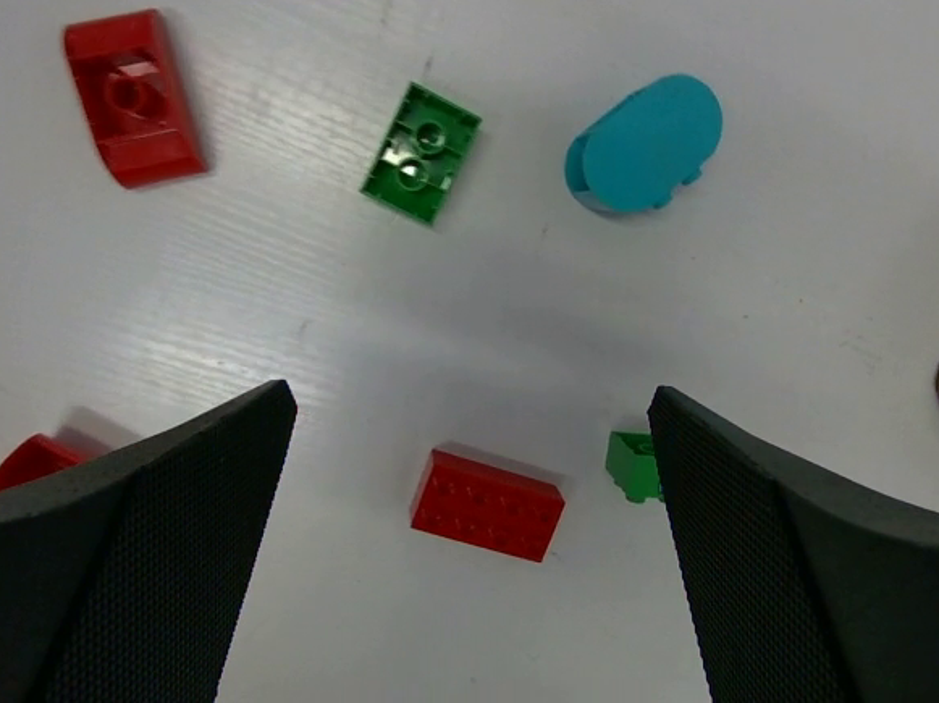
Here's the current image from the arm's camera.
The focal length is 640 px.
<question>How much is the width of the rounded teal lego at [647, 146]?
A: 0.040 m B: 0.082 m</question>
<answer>A: 0.040 m</answer>
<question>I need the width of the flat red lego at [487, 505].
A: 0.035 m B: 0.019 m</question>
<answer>A: 0.035 m</answer>
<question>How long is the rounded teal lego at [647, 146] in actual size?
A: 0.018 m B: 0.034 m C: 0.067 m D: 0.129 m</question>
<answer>C: 0.067 m</answer>
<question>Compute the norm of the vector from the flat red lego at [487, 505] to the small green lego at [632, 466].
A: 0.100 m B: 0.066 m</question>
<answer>B: 0.066 m</answer>
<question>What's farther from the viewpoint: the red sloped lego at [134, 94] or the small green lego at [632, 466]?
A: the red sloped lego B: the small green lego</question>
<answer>B: the small green lego</answer>
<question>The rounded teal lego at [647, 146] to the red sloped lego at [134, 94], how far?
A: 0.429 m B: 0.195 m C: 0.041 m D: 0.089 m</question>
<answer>B: 0.195 m</answer>
